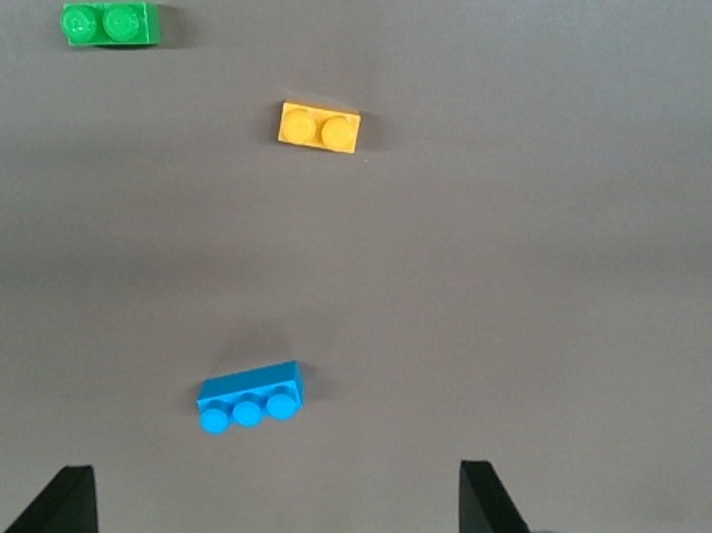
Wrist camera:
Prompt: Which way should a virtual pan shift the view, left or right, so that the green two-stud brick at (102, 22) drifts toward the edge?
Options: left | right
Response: right

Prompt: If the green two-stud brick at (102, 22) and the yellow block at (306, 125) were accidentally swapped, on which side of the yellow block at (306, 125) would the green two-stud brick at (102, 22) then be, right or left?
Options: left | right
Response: right

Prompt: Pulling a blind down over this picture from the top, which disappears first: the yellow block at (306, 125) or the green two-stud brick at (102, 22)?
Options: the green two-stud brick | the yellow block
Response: the green two-stud brick

